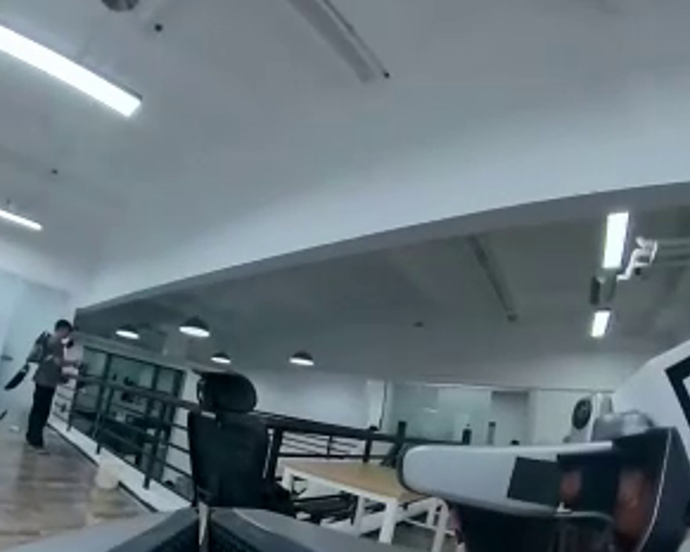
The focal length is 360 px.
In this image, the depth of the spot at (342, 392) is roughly 7.83 m.
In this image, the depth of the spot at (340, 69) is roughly 2.91 m.
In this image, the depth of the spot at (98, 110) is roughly 3.06 m.
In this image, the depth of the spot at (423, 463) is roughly 0.18 m.
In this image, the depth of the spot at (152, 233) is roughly 4.02 m.
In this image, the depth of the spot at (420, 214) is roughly 2.17 m.
